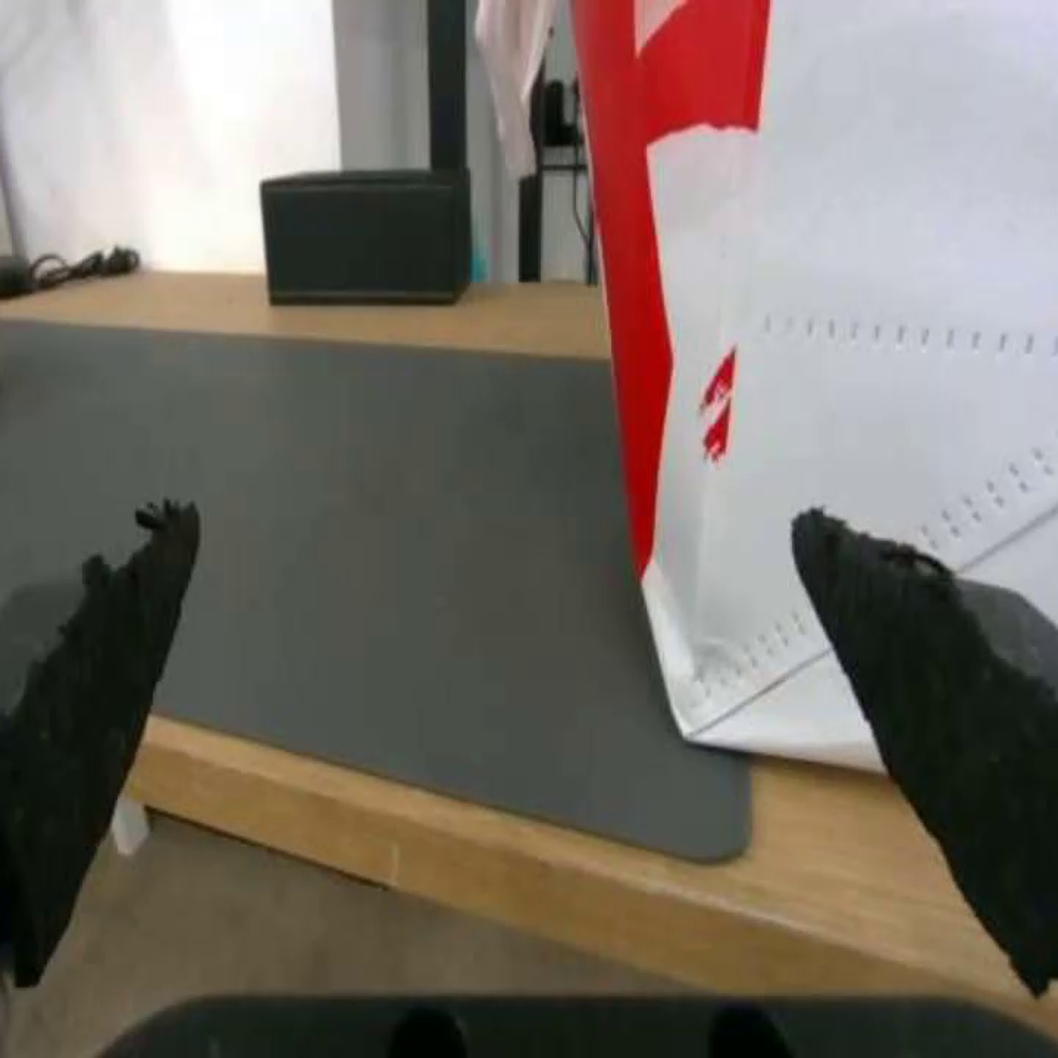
Estimate the physical length of the black box @ [348, 237] from the picture.
I'd guess 213 mm.
Say the depth of the black box @ [348, 237].
Close to 737 mm.
